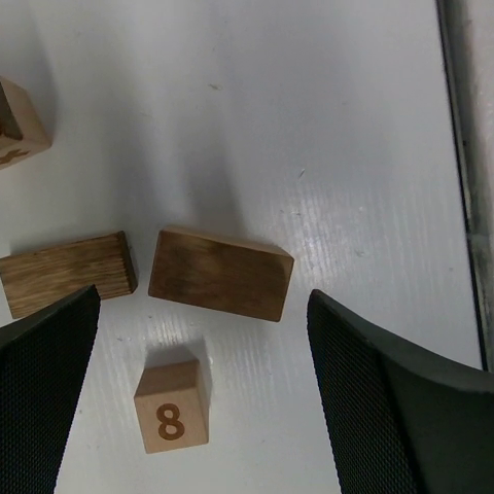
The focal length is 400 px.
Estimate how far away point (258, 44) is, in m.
0.19
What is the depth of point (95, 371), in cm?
21.0
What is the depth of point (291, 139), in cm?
19.5
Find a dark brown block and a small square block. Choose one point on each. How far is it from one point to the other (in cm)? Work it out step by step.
Dark brown block: pixel (36, 278), depth ≈ 18.7 cm
Small square block: pixel (171, 401), depth ≈ 18.2 cm
Difference across the image ≈ 8.4 cm
Depth difference = 18.7 − 18.2 = 0.5 cm
Straight-line distance = √(difference across the image² + depth difference²) = √(8.4² + 0.5²) = 8.4 cm
